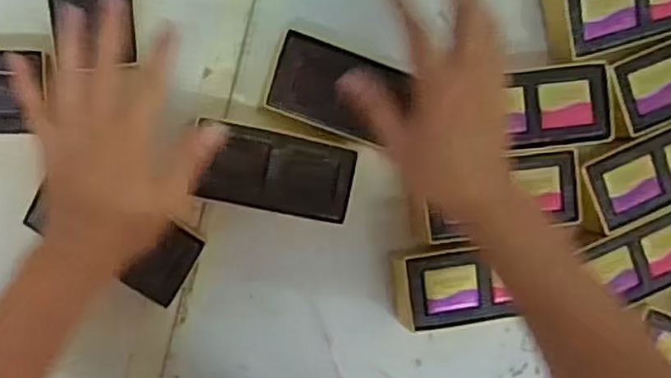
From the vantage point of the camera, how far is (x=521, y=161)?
1.632ft

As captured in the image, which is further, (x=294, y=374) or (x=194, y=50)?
(x=294, y=374)

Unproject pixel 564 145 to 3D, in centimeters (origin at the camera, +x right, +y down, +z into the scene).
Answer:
(15.7, -3.1, 50.5)

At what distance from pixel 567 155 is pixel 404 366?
0.20 metres

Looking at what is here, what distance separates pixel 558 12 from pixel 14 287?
0.41m

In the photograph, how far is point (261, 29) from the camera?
0.47 metres

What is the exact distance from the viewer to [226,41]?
46.2cm

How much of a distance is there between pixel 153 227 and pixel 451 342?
10.42 inches

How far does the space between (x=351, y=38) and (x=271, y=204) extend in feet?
0.43

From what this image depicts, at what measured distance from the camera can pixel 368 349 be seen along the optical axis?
512 millimetres

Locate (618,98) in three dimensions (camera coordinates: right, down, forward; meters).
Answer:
(0.195, -0.064, 0.511)

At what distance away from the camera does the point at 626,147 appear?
1.705 feet

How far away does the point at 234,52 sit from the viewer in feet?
1.52

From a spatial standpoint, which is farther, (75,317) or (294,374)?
(294,374)

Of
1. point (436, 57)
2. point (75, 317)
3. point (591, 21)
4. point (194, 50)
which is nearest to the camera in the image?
point (75, 317)

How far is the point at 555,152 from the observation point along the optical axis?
1.655ft

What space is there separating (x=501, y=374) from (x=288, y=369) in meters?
0.17

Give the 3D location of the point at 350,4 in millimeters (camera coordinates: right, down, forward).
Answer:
(7, -131, 479)

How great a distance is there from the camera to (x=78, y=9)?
1.186 ft

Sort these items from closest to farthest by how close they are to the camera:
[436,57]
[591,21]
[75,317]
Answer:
[75,317], [436,57], [591,21]

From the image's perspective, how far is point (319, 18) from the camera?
474mm

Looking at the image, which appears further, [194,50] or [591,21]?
[591,21]
